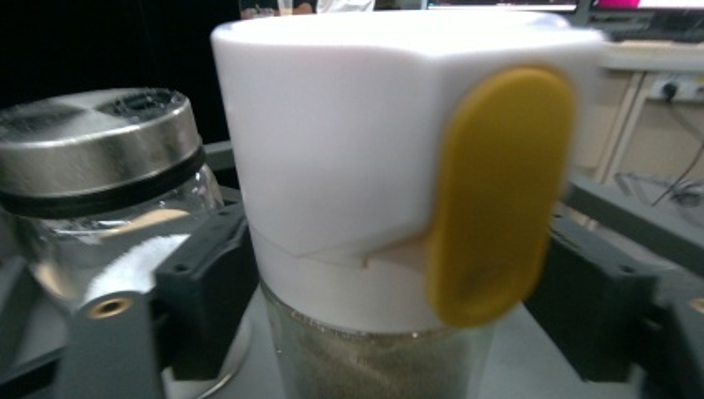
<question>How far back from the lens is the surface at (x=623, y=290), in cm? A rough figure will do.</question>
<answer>It's roughly 7 cm from the lens.</answer>
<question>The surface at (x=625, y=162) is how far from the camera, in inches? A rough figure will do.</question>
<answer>I'd estimate 53 in.</answer>
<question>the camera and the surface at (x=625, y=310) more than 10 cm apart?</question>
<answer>no</answer>
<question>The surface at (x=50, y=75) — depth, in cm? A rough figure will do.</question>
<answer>102 cm, roughly.</answer>
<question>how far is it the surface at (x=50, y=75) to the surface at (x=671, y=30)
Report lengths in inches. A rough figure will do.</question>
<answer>Just about 84 in.</answer>
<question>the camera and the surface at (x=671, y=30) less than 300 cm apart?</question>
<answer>yes</answer>
